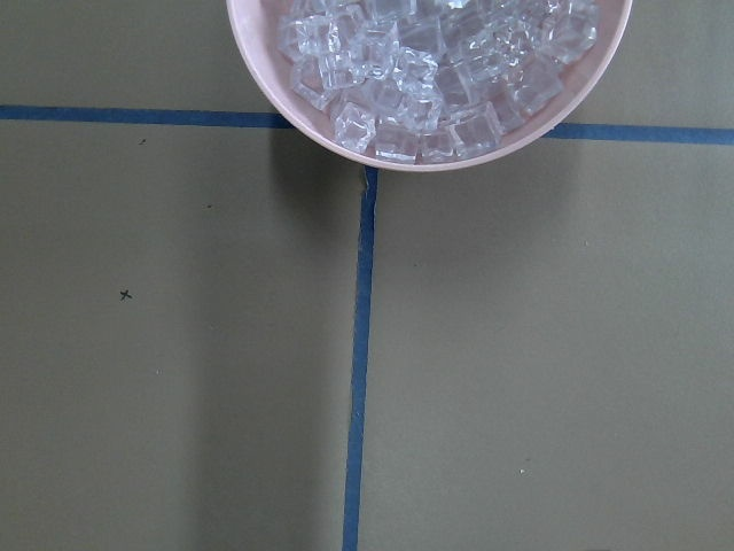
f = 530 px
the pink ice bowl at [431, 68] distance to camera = 30 cm
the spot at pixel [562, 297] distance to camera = 36 cm
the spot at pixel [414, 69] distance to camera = 30 cm
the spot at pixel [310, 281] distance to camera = 37 cm
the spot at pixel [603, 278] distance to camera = 35 cm
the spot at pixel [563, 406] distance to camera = 36 cm
